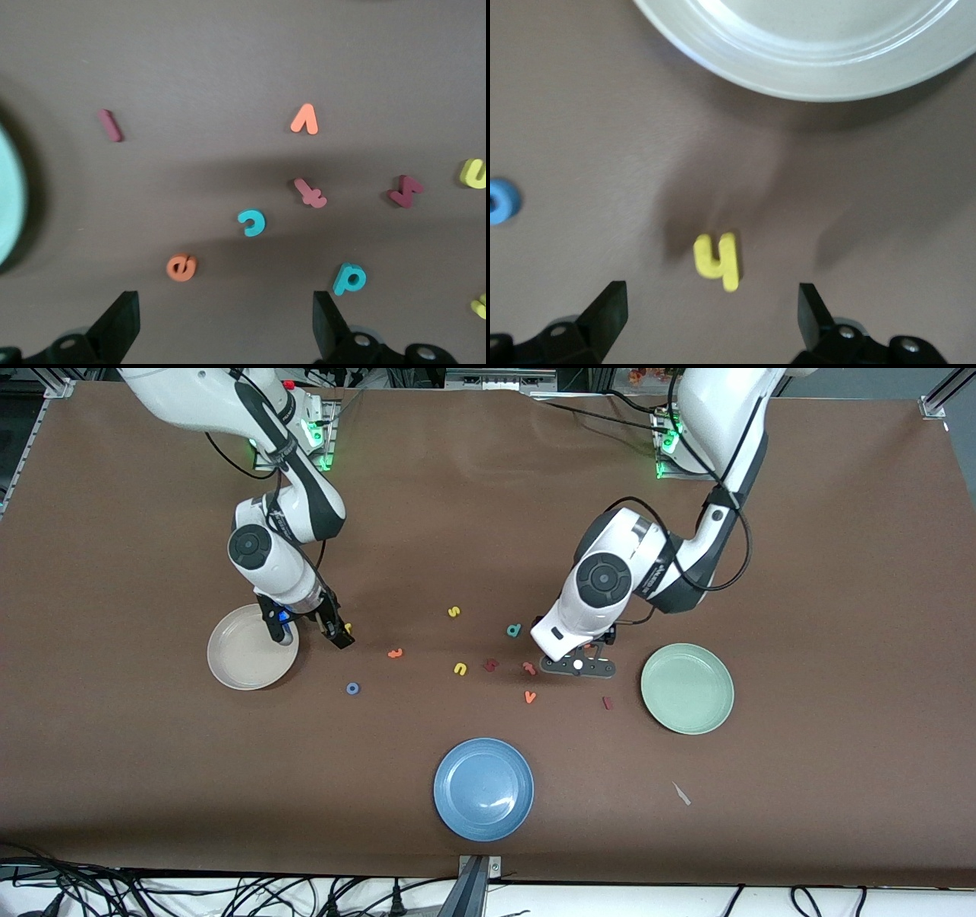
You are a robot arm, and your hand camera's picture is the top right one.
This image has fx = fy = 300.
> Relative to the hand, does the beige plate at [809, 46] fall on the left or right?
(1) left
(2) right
2
